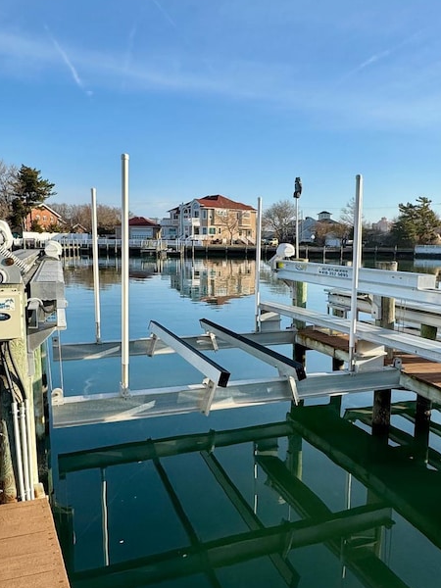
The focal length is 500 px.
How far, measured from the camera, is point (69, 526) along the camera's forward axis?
534 cm

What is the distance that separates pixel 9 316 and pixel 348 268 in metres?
5.16

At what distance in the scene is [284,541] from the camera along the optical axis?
5.03 m

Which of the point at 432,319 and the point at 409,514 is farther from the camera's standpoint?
the point at 432,319

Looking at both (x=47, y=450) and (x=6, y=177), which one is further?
(x=6, y=177)

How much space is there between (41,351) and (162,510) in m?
2.27

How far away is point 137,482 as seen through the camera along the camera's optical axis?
6203 mm

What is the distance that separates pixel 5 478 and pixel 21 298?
132cm

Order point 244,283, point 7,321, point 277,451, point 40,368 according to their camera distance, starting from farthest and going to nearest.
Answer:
point 244,283
point 277,451
point 40,368
point 7,321

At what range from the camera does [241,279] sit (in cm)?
3554

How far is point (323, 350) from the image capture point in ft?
27.7

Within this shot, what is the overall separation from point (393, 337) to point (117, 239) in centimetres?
6599

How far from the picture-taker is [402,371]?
258 inches

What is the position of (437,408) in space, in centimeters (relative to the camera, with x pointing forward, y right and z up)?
(905, 405, -213)

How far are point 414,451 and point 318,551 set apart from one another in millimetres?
2993

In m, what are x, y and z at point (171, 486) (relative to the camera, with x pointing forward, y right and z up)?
(6.10, -0.60, -2.35)

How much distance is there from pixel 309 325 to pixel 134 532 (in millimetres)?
7024

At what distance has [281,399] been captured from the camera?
18.7 feet

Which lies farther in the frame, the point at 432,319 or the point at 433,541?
the point at 432,319

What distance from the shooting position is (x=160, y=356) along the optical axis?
487 inches

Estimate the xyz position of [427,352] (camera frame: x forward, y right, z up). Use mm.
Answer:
(5877, 2495, -703)

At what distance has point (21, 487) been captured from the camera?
3733mm

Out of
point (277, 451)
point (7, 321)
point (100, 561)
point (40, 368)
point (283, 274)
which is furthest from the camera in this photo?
point (283, 274)
